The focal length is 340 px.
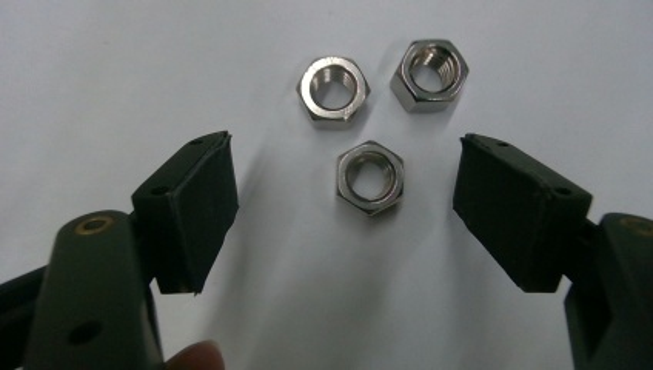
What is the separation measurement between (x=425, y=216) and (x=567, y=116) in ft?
0.200

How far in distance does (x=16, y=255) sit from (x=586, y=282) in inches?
6.40

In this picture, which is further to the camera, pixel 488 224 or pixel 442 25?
pixel 442 25

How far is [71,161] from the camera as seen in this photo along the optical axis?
11.4 cm

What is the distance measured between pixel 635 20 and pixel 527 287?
0.111 metres

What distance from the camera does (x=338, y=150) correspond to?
0.114 meters

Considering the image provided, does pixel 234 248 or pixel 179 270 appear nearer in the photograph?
pixel 179 270

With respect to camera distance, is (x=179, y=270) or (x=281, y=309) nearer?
(x=179, y=270)

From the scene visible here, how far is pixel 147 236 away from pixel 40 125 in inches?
3.28

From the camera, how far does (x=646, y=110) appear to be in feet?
0.379

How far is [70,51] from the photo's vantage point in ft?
0.387

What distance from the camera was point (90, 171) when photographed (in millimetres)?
114

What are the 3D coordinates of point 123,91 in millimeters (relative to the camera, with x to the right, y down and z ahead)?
(-71, -33, 116)

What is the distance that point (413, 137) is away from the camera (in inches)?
4.51

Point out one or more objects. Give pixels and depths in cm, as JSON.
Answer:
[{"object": "white table", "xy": [100, 70], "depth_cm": 11.7}]

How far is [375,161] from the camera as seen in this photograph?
0.365 feet

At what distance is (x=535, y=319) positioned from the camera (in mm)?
109

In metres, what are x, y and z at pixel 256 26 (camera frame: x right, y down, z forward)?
(-0.025, -0.056, 0.118)
